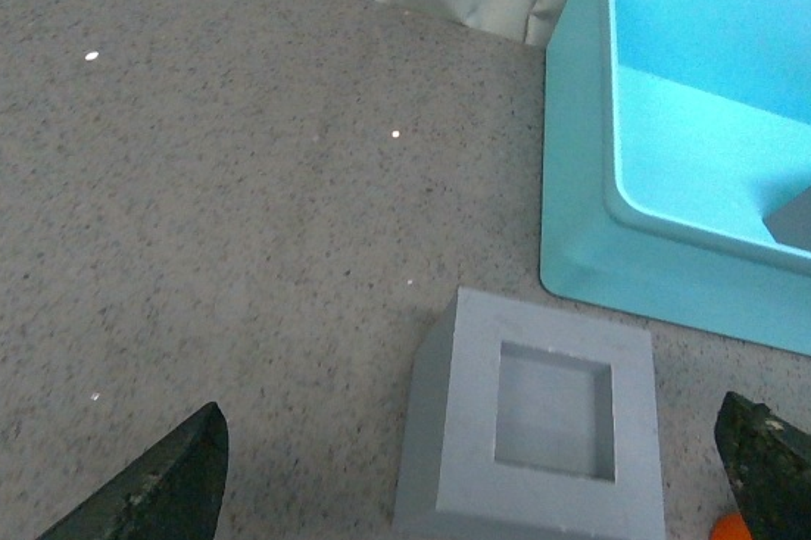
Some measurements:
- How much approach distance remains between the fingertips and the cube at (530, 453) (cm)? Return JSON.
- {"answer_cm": 9.6}
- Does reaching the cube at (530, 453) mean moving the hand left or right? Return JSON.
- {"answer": "right"}
